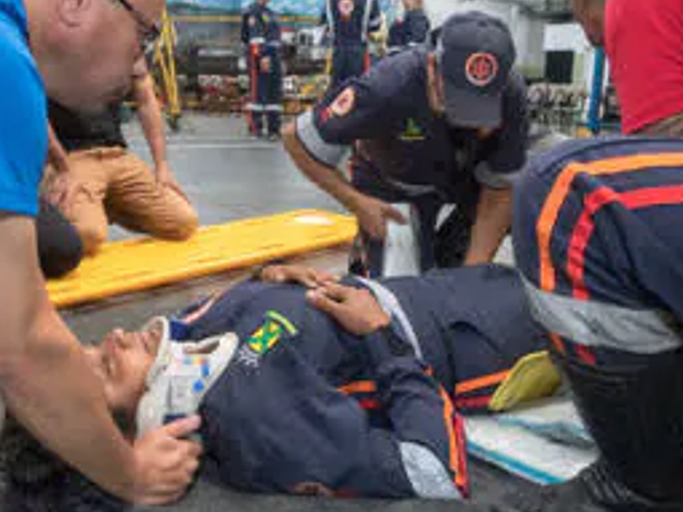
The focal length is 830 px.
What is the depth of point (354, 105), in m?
1.909
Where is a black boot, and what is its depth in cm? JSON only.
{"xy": [625, 470], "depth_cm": 100.7}
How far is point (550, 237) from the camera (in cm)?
93.4
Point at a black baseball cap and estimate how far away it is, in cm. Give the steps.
Pixel: (475, 68)
Edge pixels: (475, 12), (475, 127)
Size in pixels = 127 - 12 = 115 px
Physical size ≈ 22.9 cm
Distance from the camera = focal length · physical size / size in pixels = 830 · 22.9 / 115 = 165.3 cm
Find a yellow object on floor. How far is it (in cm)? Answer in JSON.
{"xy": [135, 269], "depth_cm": 224.6}
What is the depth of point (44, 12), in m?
0.883
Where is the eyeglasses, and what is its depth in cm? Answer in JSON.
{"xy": [137, 20], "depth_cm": 91.5}
